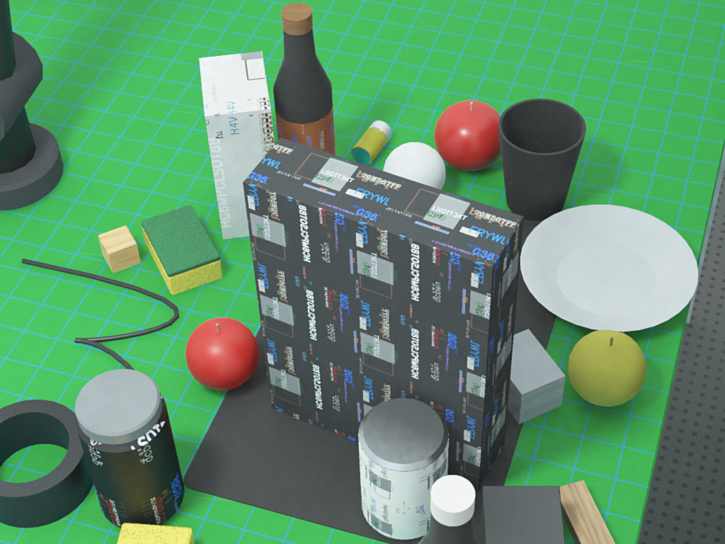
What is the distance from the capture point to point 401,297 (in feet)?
3.376

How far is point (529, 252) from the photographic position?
133.7 cm

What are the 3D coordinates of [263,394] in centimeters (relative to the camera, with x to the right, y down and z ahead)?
(-9.4, 11.6, 124.6)

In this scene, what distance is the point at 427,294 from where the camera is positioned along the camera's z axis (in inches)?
39.81

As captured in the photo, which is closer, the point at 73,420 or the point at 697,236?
the point at 73,420

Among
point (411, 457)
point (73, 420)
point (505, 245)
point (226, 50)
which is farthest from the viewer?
point (226, 50)

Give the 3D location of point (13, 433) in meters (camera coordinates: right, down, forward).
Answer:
(-0.317, 0.147, 1.193)

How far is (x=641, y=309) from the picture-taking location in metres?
1.299

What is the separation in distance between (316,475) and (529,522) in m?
0.205

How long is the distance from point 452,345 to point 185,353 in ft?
1.003

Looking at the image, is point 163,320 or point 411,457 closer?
point 411,457

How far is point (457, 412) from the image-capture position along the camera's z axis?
3.600 feet

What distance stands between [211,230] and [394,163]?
208 millimetres

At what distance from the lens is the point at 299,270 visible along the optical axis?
1068 millimetres

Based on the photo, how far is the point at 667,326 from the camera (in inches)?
50.88

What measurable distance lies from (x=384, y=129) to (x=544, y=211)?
0.212 meters

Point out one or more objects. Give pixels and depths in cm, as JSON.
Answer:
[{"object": "box", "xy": [236, 129], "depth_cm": 128.8}]

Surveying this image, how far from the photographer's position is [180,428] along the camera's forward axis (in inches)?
48.17
